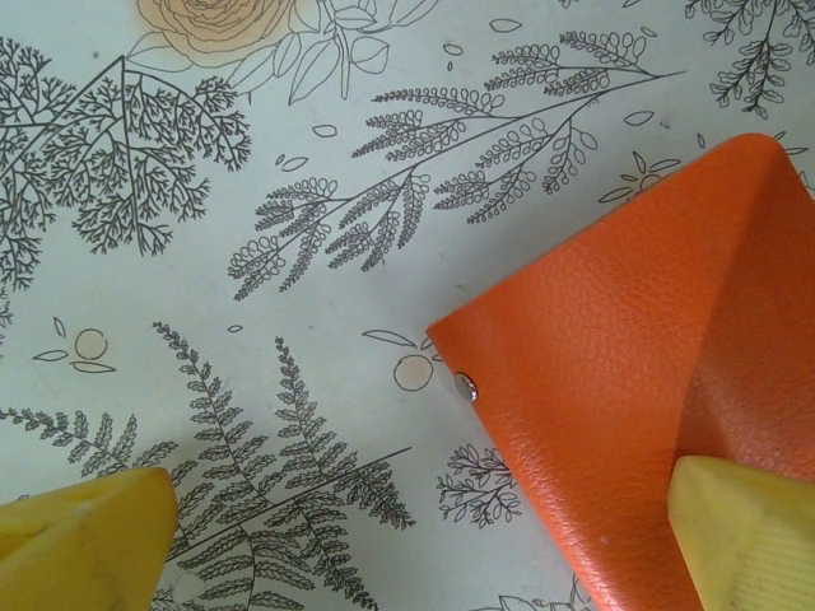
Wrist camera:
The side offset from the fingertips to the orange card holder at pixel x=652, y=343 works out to 0.043 m to the right.
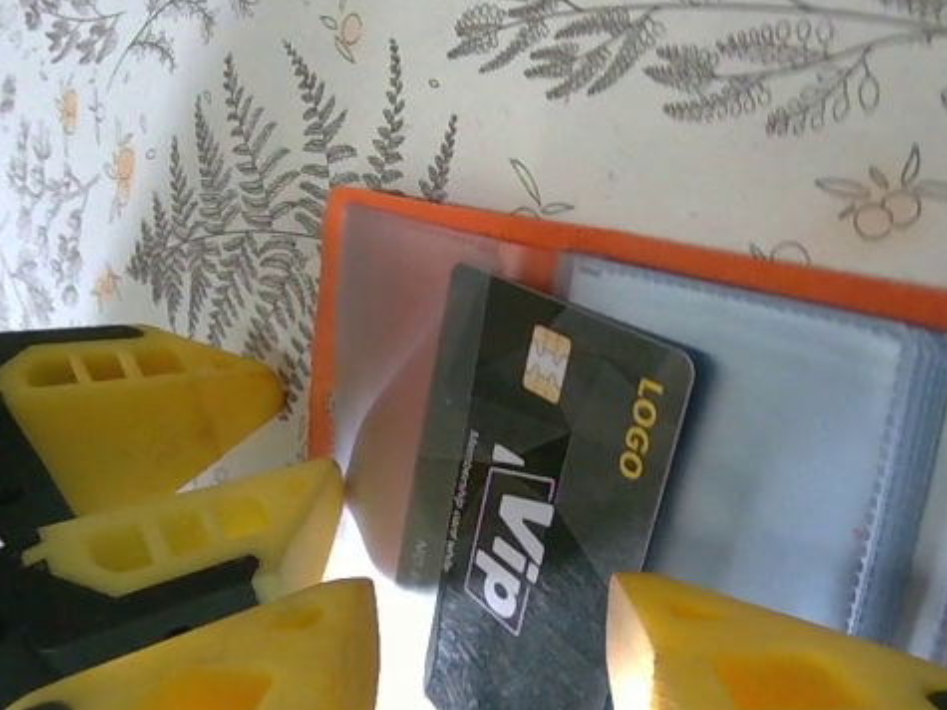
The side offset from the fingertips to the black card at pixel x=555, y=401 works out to 0.011 m to the right.
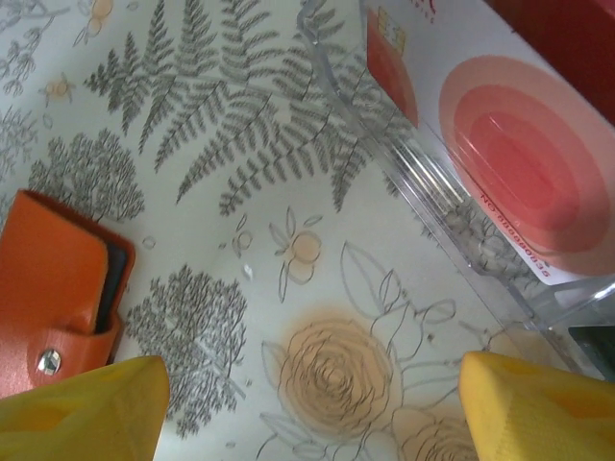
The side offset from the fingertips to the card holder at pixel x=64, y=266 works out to 0.099 m to the left.
